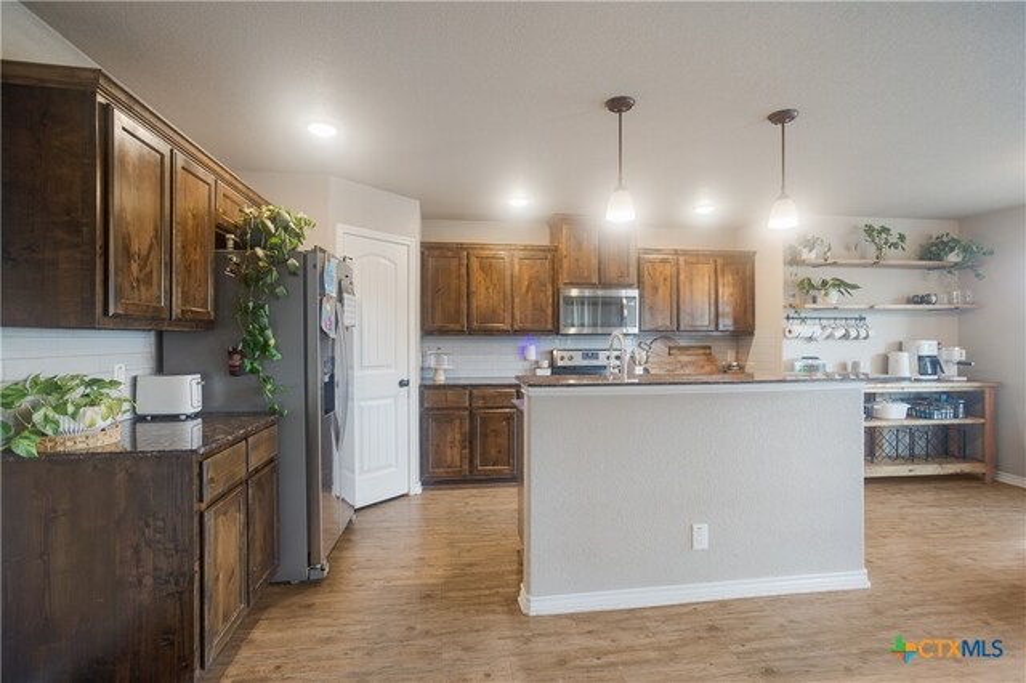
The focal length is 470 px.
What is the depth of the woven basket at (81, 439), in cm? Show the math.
Endpoints: (39, 452), (122, 434)
Physical span ≈ 29.4 cm
Span in pixels = √((122 − 39)² + (452 − 434)²) = 85 px
Depth = focal length × physical span / span in pixels = 470 × 29.4 / 85 = 162.6 cm
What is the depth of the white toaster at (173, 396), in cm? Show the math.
Endpoints: (133, 396), (203, 394)
Physical span ≈ 32.0 cm
Span in pixels = √((203 − 133)² + (396 − 394)²) = 70 px
Depth = focal length × physical span / span in pixels = 470 × 32.0 / 70 = 214.9 cm
